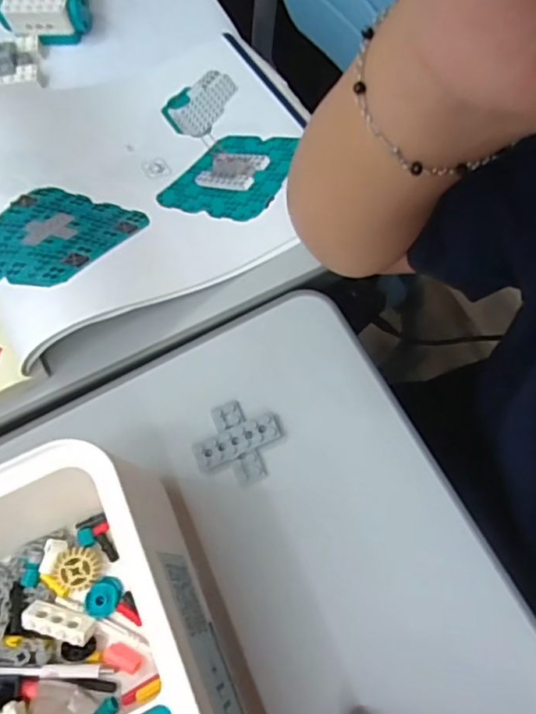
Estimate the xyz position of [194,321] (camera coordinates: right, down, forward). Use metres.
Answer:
(-0.040, -0.023, 0.349)

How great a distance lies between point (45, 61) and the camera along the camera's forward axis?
0.455 m

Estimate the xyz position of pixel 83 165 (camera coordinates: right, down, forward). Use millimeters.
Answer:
(-116, -128, 383)

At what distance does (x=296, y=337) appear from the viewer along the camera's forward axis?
0.336m

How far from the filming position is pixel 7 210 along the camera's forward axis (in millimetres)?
353

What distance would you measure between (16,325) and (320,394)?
6.85 inches

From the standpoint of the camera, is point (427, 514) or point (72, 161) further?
point (72, 161)

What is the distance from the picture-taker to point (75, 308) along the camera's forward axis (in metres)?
0.323

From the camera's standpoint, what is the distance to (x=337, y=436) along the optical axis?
31.1cm

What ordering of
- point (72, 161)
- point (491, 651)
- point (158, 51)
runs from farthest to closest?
point (158, 51), point (72, 161), point (491, 651)

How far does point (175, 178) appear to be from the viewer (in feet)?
1.297

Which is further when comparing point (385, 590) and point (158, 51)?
point (158, 51)

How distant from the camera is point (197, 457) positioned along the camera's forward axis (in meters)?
0.312

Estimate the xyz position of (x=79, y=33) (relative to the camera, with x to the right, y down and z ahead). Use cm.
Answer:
(-14.2, -25.8, 45.7)

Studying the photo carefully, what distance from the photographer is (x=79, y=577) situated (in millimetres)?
283

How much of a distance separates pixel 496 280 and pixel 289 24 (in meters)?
0.562

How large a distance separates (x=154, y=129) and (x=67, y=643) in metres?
0.330

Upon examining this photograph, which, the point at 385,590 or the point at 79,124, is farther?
the point at 79,124

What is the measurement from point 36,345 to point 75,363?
0.031 metres

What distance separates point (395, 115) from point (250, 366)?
0.206m

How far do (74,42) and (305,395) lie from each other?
1.166 feet

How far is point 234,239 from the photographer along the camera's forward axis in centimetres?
36.8

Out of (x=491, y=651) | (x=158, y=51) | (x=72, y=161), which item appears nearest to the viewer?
(x=491, y=651)
